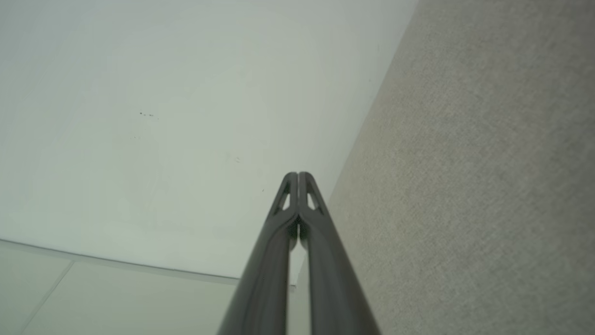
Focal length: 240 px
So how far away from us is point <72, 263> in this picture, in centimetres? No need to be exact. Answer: 85 centimetres or so.
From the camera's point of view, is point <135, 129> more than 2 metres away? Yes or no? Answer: no
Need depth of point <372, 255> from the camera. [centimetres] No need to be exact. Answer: Close to 29 centimetres.
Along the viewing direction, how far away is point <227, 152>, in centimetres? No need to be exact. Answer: That's 70 centimetres.
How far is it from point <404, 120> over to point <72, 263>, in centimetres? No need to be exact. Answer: I get 121 centimetres.
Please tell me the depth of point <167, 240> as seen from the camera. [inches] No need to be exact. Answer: Approximately 38 inches.
